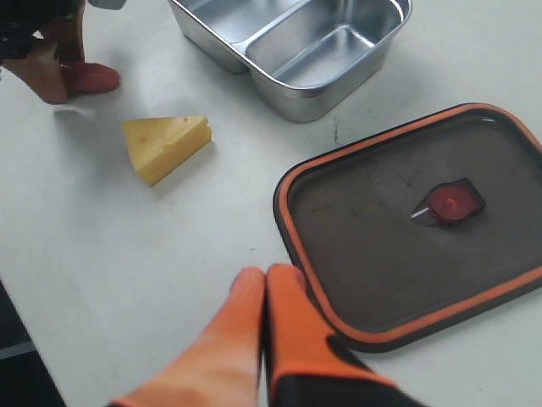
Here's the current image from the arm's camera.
The distance between the lens and the cheese located at column 165, row 142 is 33.3 centimeters.
The distance between the lens and the point at column 256, row 187 is 35.0 centimeters.
The distance between the lens and the point at column 507, row 141 is 35.1 centimeters.
